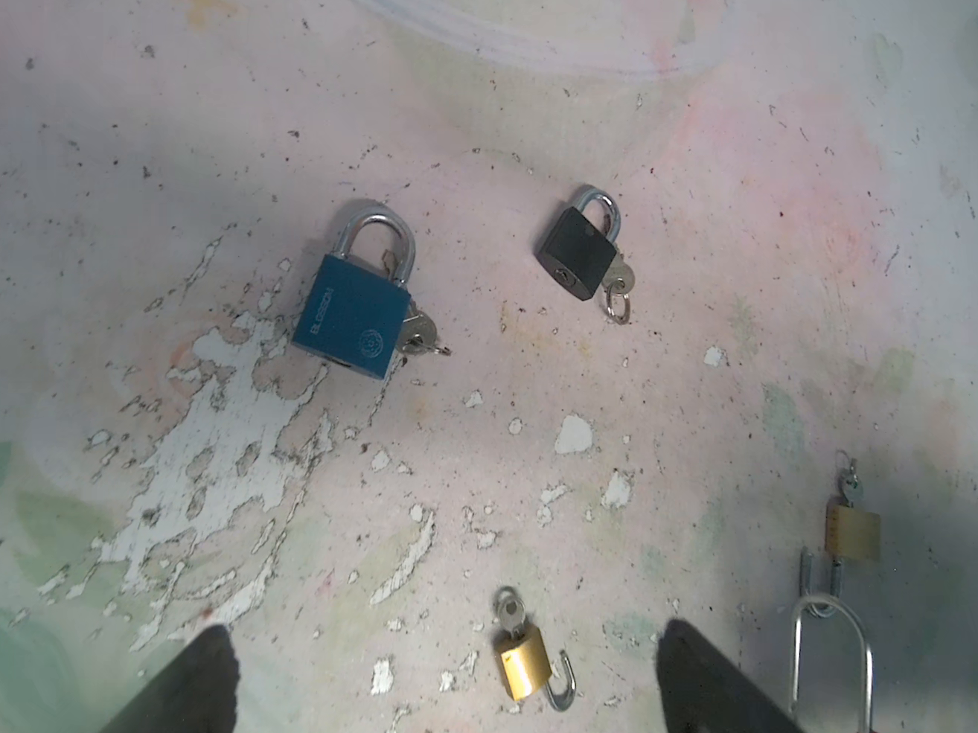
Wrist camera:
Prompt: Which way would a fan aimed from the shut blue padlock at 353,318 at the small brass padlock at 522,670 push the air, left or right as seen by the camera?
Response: right

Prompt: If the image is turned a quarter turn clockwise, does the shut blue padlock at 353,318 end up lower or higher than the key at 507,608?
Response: higher

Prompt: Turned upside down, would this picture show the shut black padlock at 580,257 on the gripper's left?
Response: yes

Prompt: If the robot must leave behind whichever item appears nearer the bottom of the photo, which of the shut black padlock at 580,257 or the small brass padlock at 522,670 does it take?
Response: the shut black padlock

